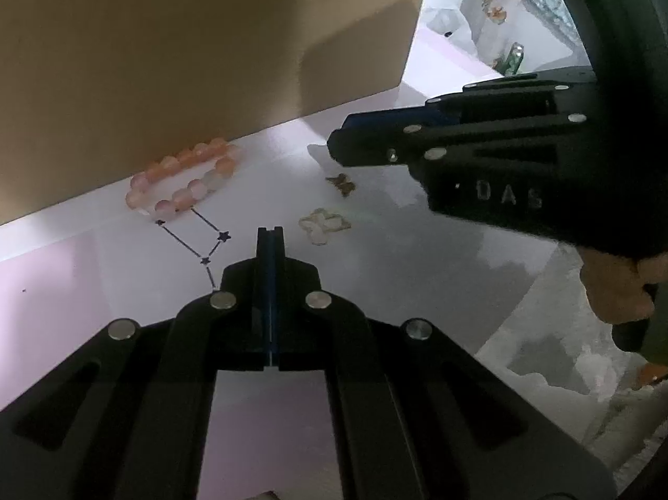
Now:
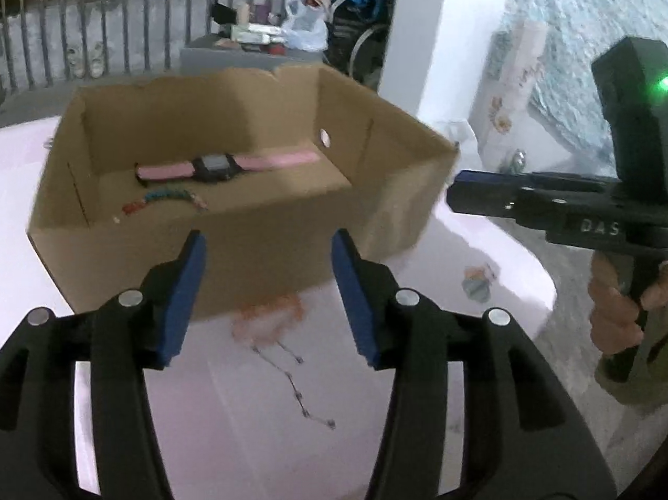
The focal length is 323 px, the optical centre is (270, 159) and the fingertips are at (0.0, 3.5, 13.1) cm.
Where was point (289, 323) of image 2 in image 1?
[209, 178]
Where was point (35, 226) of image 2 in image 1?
out of view
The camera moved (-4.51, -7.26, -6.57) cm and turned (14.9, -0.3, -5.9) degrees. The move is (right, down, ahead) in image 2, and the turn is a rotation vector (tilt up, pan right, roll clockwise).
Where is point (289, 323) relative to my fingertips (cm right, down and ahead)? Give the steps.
In image 1: (209, 178)
Lens distortion: significant, but it mostly cancels in the depth
Corrected for the turn = (209, 178) rotated by (-14.9, 0.3, 5.9) degrees = (202, 259)
Disparity in x = 202 - 289 = -87 px
Pixels from centre = 202 - 270 = -68 px
Depth = (focal length * move right - pixels from centre * move ahead) / disparity = (323 * (-4.51) - (-68) * (-6.57)) / (-87) = (-1456.73 - 446.76) / (-87) = -1903.49 / (-87) = 21.9 cm
Right of the camera: about 1.4 cm
Down from the camera: about 12.2 cm
From the fingertips = (right, down, depth) - fingertips = (1.4, 12.2, 21.9) - (0.0, 3.5, 13.1) = (1.4, 8.7, 8.8) cm
Would the fingertips close on that exact spot? no
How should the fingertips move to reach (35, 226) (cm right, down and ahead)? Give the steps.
In image 1: out of view, so can't triangulate
Depth by eye: about 12.5 cm
Right of the camera: about -11.5 cm
Down from the camera: about 3.3 cm
From the fingertips = (right, down, depth) - fingertips = (-11.5, 3.3, 12.5) - (0.0, 3.5, 13.1) = (-11.5, -0.2, -0.6) cm
Would the fingertips close on that exact spot? no
